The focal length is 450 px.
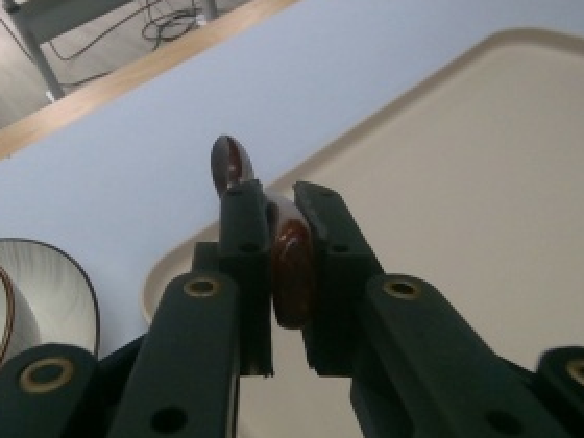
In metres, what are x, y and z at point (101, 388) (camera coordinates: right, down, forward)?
(-0.027, 0.024, 0.062)

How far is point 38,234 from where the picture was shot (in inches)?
12.11

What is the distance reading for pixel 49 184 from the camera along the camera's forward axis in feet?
1.132

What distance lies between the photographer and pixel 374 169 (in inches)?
12.23

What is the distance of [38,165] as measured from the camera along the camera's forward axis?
36.4 centimetres

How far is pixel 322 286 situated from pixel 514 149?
26.7cm

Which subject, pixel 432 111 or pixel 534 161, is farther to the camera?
pixel 432 111

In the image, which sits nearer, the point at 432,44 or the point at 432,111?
the point at 432,111

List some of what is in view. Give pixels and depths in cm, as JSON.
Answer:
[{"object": "dark brown spoon", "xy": [290, 274], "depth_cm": 9.0}]

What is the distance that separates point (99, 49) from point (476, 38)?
210.7 centimetres

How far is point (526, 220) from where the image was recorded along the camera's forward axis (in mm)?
268

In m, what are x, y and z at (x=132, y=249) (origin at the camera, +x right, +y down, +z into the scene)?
(-0.105, 0.020, 0.289)

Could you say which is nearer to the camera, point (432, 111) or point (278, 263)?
point (278, 263)

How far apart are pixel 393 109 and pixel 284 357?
20.6cm

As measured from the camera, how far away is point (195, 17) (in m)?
2.133

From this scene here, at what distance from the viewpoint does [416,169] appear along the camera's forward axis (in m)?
0.306

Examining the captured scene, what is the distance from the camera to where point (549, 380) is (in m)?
0.063

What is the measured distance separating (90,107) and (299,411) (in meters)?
0.392
